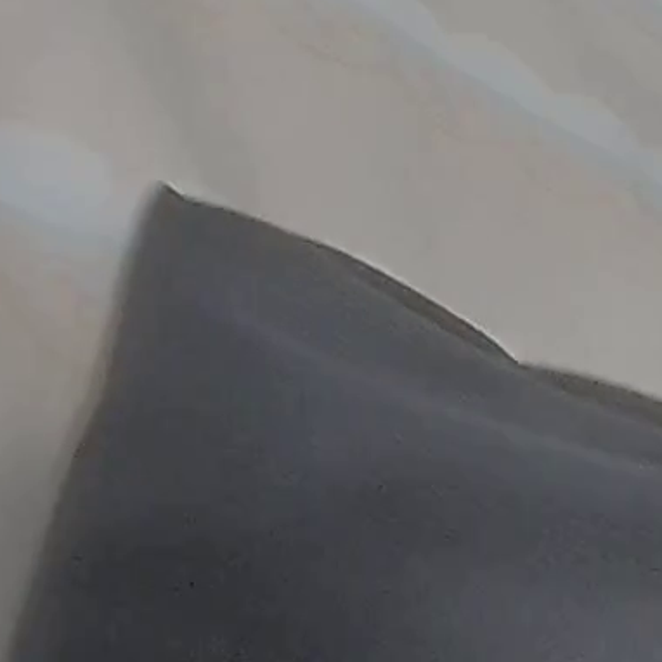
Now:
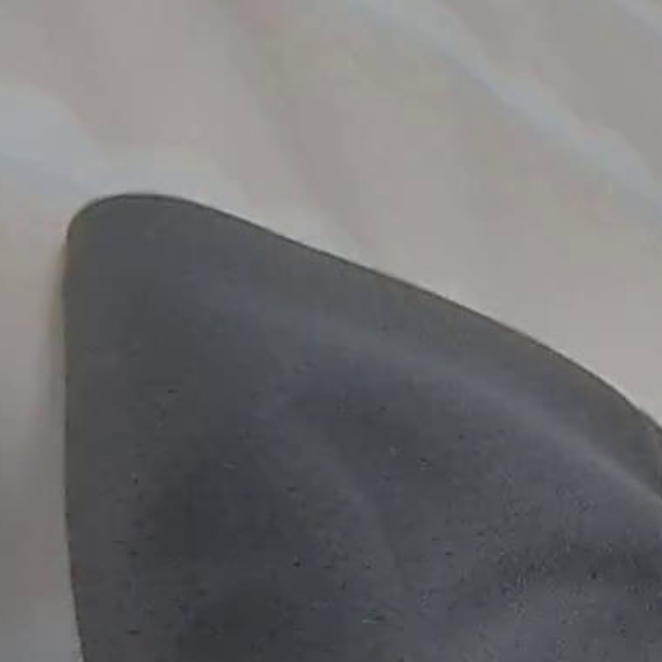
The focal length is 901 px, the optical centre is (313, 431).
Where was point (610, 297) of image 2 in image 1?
[581, 276]
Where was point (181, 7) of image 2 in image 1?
out of view
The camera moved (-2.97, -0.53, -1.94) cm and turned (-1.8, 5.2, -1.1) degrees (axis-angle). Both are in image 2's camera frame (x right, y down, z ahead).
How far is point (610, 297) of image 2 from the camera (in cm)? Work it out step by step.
In image 1: (581, 276)
Lens distortion: too large to triangulate
Depth by eye ~ 20.1 cm
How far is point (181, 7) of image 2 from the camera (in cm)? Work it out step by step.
In image 1: out of view, so can't triangulate
Depth by eye ~ 15.8 cm
